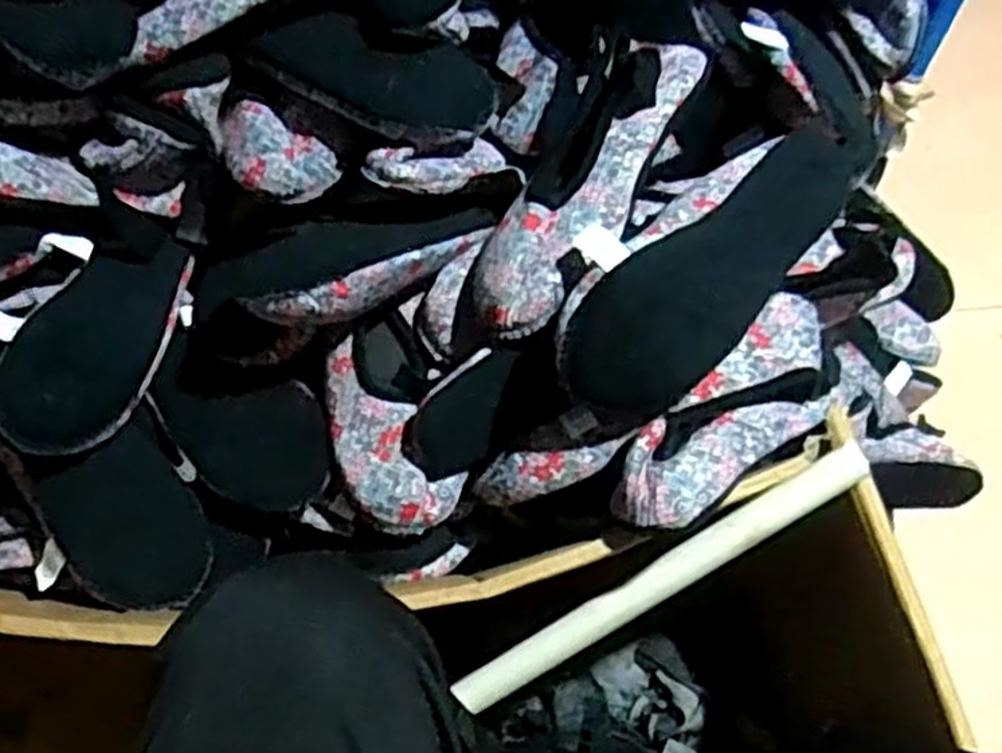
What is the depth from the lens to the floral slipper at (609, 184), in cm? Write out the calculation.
Edge pixels: (696, 49), (488, 319)
Actual span across the view ≈ 23.6 cm
Apparent span = √((696 - 488)² + (319 - 49)²) = 341 px
Focal length ≈ 950 px
Depth = focal length · actual span / apparent span = 950 · 23.6 / 341 = 65.7 cm
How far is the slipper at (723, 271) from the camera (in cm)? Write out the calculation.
Edge pixels: (577, 397), (848, 151)
Actual span across the view ≈ 24.0 cm
Apparent span = √((848 - 577)² + (397 - 151)²) = 366 px
Depth = focal length · actual span / apparent span = 950 · 24.0 / 366 = 62.3 cm
